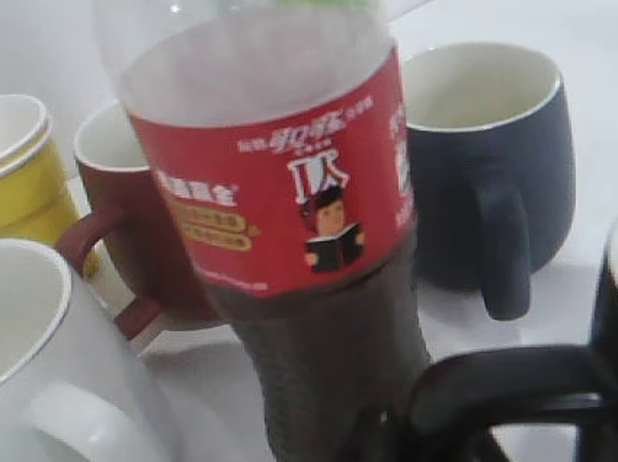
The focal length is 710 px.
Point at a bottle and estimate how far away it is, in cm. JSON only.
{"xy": [249, 55], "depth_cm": 14.3}
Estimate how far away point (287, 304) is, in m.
0.168
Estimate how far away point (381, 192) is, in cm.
16.2
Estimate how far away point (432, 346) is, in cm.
29.5
